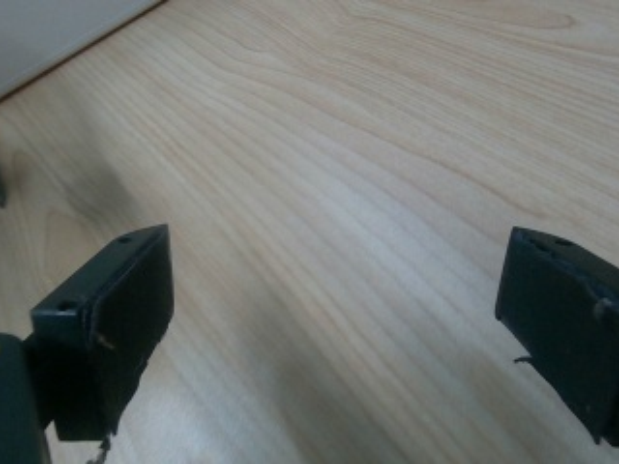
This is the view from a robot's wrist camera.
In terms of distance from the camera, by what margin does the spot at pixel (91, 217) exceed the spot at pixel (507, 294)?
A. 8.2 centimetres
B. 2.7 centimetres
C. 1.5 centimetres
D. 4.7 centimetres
A. 8.2 centimetres
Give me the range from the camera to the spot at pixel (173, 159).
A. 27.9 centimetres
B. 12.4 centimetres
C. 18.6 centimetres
C. 18.6 centimetres
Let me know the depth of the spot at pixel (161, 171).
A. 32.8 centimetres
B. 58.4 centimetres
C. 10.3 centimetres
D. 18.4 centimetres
D. 18.4 centimetres
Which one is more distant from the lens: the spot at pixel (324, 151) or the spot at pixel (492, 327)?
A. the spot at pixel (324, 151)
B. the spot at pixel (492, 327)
A. the spot at pixel (324, 151)
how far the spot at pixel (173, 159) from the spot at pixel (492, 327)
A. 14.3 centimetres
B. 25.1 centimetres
A. 14.3 centimetres
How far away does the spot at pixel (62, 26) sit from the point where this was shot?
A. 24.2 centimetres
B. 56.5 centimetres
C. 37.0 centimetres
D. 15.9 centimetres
A. 24.2 centimetres
